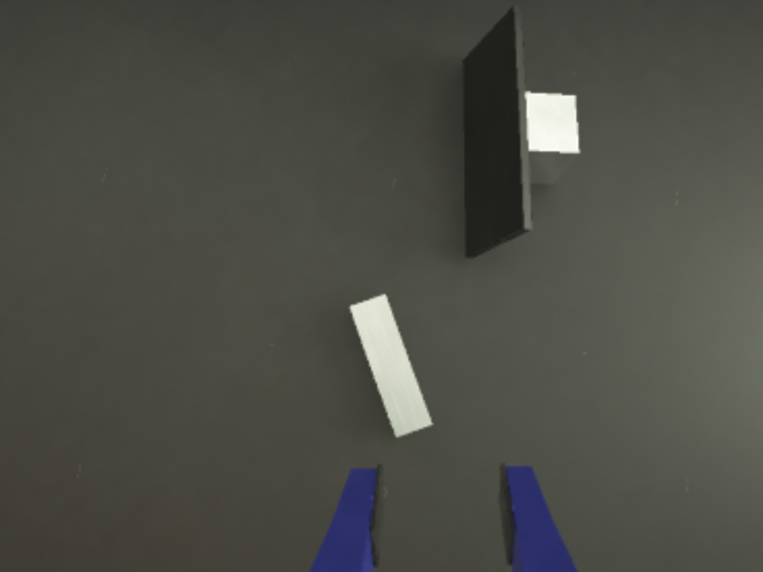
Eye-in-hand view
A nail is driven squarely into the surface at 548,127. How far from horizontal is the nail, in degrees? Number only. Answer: 90
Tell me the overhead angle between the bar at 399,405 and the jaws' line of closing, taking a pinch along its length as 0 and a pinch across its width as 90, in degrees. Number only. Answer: 71
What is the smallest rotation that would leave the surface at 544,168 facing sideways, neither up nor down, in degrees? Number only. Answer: 0
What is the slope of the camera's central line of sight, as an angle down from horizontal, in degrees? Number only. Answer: 80
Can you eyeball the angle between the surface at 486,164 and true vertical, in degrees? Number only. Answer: 17
